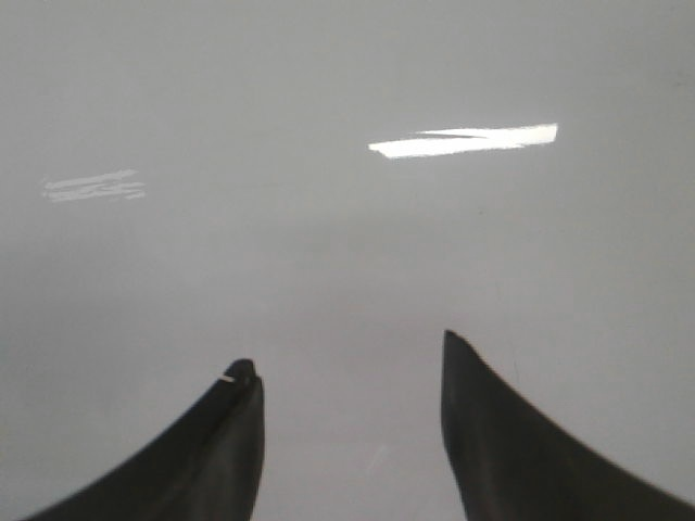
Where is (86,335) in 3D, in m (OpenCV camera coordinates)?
(-0.202, 0.069, 0.423)

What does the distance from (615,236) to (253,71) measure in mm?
274

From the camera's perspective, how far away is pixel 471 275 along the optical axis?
376mm

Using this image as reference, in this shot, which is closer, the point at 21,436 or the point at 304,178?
the point at 304,178

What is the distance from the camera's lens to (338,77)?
375 mm

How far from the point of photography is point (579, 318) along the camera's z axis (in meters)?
0.37

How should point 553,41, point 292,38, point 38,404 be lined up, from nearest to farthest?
point 553,41 < point 292,38 < point 38,404

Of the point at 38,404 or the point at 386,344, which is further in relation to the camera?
the point at 38,404

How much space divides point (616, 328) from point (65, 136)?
0.42 meters

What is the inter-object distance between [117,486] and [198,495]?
0.01m

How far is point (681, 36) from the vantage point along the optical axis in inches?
13.41

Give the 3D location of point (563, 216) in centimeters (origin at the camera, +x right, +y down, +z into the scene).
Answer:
(14.8, -2.1, 36.3)

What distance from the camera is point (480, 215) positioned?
1.216 feet

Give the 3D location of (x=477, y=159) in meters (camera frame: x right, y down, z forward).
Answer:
(0.091, -0.061, 0.367)

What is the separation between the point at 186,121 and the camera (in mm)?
395

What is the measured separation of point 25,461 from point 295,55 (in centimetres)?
39.3

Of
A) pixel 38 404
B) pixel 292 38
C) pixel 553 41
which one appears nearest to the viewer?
pixel 553 41

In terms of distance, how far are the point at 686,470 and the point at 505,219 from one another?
0.716 feet

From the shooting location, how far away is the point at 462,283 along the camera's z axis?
0.38m

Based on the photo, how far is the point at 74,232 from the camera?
1.362 ft

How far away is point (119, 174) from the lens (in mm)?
406

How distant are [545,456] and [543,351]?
1.069ft

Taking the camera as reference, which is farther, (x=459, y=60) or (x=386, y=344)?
(x=386, y=344)
